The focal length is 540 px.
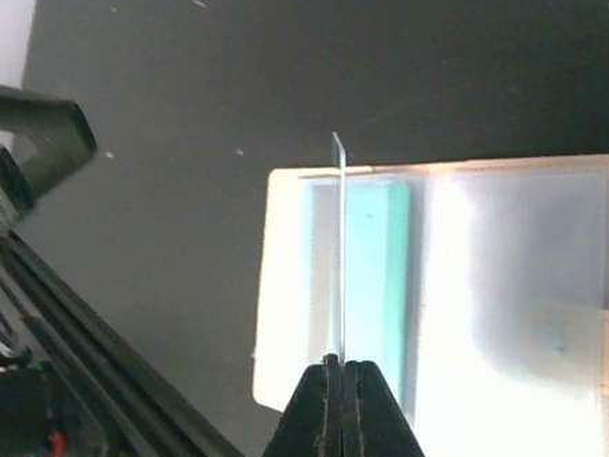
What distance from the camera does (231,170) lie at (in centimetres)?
28.2

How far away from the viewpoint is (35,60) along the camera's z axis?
1.779 ft

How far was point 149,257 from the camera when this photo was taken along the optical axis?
34.0cm

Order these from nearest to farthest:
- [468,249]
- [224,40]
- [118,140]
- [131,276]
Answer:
1. [468,249]
2. [224,40]
3. [131,276]
4. [118,140]

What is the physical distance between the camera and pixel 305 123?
242 mm

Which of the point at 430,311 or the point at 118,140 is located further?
the point at 118,140

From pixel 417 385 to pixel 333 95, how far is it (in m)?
0.122

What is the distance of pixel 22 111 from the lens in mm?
129

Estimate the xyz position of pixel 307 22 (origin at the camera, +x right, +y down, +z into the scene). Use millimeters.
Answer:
(1, -95, 245)

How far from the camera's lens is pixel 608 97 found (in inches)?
5.85

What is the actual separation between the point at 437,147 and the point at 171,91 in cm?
20.1

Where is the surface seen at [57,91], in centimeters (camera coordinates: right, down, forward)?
(-22.2, -12.3, 48.7)

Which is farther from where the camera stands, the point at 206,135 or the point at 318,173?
the point at 206,135

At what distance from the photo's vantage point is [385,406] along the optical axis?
0.246ft

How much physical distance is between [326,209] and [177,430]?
0.168m

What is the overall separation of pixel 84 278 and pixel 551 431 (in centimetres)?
35.0

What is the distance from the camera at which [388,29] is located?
8.24 inches

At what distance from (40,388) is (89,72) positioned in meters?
0.243

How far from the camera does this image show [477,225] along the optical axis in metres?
0.171

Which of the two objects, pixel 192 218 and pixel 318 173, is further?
pixel 192 218

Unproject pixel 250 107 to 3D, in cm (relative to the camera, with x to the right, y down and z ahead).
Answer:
(-2.7, -6.2, 27.3)

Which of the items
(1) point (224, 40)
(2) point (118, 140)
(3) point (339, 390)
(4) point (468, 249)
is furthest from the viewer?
(2) point (118, 140)

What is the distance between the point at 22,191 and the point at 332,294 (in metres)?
0.129
